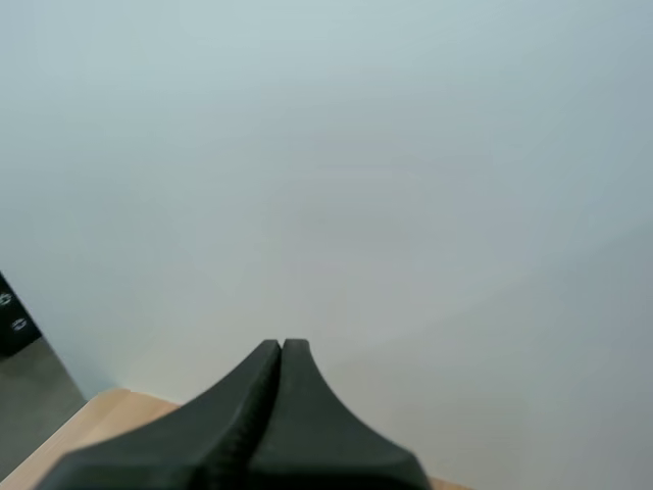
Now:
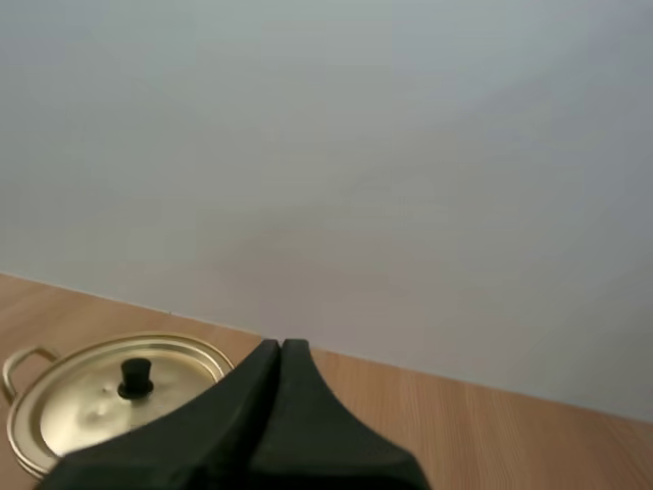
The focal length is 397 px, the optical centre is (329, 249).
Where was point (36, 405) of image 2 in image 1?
out of view
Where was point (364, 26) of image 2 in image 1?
[408, 180]
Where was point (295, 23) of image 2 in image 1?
[326, 186]
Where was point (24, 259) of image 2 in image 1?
[143, 381]
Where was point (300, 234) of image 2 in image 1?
[379, 377]
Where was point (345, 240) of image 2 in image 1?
[430, 384]
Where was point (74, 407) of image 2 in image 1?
out of view
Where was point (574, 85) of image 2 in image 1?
out of view
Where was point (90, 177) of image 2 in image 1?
[172, 325]
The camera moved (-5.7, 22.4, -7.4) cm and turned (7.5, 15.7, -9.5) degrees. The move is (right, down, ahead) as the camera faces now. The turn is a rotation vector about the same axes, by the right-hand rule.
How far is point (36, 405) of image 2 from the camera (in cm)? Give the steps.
Match in image 1: out of view, so can't triangulate
Depth by eye ≈ 30.6 cm
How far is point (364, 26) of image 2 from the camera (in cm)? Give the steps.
Match in image 1: (408, 180)
Lens distortion: small
Corrected for the turn = (408, 180) rotated by (-7.5, -15.7, 9.5) degrees = (304, 238)
Shift in y = 238 - 26 = 212 px
Pixels from centre = 238 - 249 = -11 px
Depth = (focal length · move down - pixels from centre · move ahead) / shift = (397 · 22.4 - (-11) · (-7.4)) / 212 = (8892.8 - 81.4) / 212 = 8811.4 / 212 = 41.6 cm
